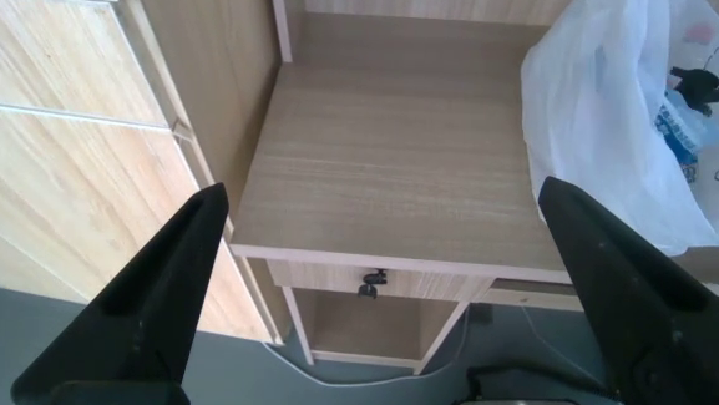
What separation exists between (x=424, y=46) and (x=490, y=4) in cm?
13.0

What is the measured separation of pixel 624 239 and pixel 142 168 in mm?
466

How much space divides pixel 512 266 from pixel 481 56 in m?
0.366

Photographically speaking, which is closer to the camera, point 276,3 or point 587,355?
point 276,3

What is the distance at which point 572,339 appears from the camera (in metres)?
1.096

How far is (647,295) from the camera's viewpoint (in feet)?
0.276

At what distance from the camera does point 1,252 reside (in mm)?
778

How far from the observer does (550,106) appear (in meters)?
0.478

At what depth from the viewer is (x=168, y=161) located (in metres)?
0.431

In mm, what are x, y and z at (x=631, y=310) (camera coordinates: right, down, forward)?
(57, 23, 88)

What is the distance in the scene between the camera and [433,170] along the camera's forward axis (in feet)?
1.684

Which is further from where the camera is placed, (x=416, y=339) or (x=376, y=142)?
(x=416, y=339)

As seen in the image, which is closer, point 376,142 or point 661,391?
point 661,391

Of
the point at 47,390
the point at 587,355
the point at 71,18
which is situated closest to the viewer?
the point at 47,390

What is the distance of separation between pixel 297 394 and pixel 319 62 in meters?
0.769

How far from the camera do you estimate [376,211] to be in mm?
471

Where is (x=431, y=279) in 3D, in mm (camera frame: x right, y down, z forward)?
(87, 95, 509)

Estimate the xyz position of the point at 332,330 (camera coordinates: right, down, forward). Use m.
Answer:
(-0.068, 0.303, 0.965)

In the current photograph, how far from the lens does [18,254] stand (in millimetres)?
774

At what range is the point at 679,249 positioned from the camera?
0.373 metres

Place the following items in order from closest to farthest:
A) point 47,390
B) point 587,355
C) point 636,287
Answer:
point 47,390
point 636,287
point 587,355

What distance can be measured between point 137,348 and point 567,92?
48.7 centimetres

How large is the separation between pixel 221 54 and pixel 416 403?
88.6 cm
